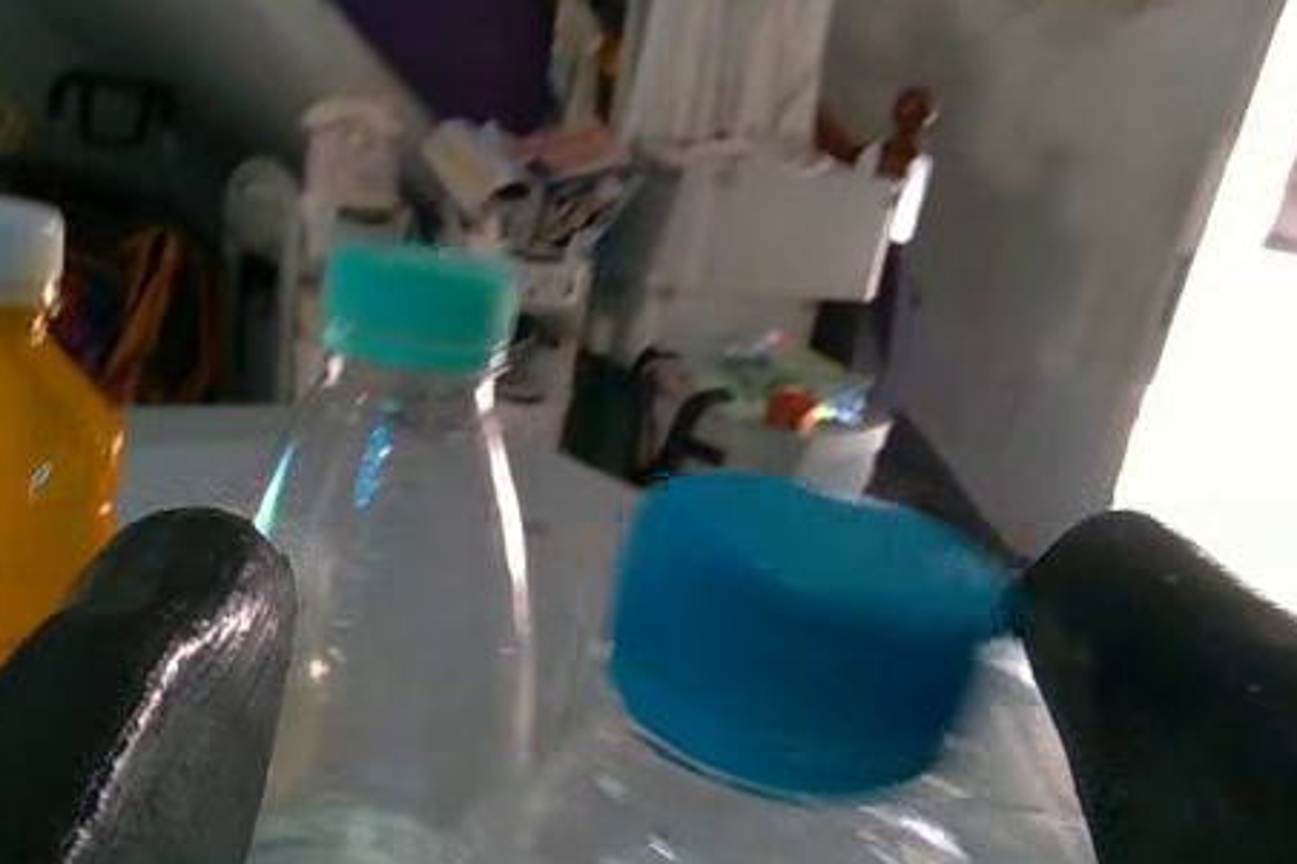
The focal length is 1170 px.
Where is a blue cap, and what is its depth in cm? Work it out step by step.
Position in the image: (793, 624)
Endpoints: (615, 593), (968, 686)
Size in pixels = √((968 - 615)² + (686 - 593)²) = 365 px
Actual size ≈ 2.7 cm
Distance from the camera = focal length · actual size / size in pixels = 1170 · 2.7 / 365 = 8.7 cm
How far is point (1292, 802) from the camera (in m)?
0.07
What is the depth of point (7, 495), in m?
0.25
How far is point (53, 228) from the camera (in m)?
0.25
